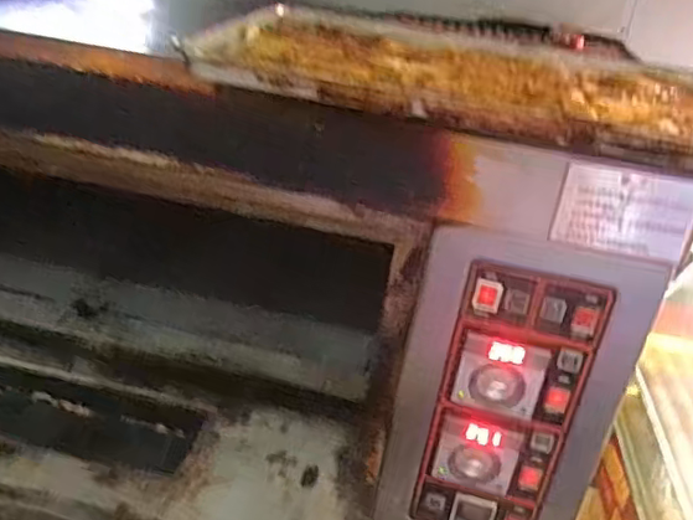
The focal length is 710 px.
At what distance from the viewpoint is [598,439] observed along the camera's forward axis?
807 mm

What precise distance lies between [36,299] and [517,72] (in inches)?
30.07

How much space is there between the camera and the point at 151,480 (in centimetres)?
71.9

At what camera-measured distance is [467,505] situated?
0.872 meters

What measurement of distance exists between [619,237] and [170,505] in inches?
20.27

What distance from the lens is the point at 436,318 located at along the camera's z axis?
2.599 ft

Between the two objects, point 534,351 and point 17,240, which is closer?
point 534,351

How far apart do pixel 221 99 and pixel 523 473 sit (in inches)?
21.41

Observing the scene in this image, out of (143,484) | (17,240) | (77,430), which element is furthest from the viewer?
(17,240)

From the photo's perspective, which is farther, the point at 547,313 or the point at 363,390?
the point at 363,390

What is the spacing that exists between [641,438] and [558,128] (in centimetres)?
64.5

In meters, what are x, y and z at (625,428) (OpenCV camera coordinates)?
(0.431, 0.261, 1.100)

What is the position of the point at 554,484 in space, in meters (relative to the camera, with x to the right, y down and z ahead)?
(0.245, 0.265, 0.834)

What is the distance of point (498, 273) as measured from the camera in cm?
75.2

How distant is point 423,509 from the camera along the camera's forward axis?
883 millimetres

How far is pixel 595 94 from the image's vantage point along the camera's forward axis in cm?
77.4

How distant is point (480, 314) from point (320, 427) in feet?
0.788

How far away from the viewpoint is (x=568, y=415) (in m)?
0.796

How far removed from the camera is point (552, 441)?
0.812 meters

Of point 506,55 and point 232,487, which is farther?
point 506,55

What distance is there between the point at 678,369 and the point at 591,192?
631 mm

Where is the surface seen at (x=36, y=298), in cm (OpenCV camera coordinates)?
(-47.5, 5.9, 106.5)

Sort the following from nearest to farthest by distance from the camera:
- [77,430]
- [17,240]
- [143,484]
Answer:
[143,484], [77,430], [17,240]
